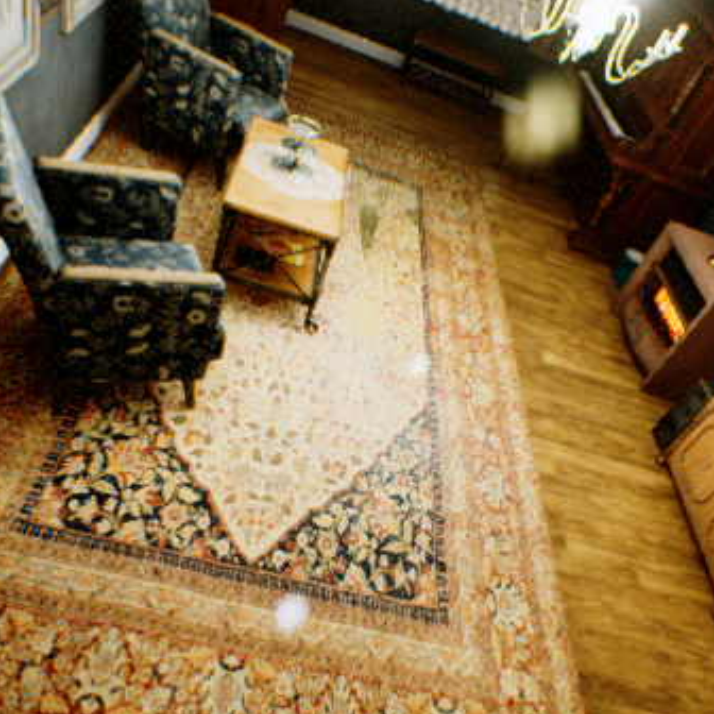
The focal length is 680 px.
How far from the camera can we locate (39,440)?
3243 mm

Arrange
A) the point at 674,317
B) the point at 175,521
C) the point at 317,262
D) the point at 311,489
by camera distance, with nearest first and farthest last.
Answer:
the point at 175,521, the point at 311,489, the point at 317,262, the point at 674,317

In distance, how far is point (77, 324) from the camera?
2.97 metres

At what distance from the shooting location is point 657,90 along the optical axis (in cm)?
692

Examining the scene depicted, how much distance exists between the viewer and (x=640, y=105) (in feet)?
23.0

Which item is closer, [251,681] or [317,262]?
[251,681]

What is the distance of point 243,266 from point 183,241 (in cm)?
83

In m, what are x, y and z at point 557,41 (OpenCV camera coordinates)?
(2.54, -3.87, 9.36)

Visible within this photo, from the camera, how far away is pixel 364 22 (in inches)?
371

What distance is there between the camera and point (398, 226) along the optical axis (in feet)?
20.4

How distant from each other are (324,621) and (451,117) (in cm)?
738

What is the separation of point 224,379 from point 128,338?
938 millimetres

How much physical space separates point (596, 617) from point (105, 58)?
517 centimetres

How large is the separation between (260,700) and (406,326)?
120 inches

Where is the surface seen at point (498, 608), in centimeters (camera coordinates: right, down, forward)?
(73, 130, 332)

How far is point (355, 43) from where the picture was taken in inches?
376

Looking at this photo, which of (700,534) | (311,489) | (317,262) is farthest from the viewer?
(317,262)

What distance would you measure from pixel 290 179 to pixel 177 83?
1349mm

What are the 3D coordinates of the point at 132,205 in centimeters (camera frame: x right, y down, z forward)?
(-115, -74, 368)

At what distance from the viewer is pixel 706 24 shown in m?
6.46

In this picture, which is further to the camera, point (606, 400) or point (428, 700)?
point (606, 400)

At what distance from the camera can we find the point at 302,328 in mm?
4620

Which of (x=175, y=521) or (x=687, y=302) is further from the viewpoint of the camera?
(x=687, y=302)
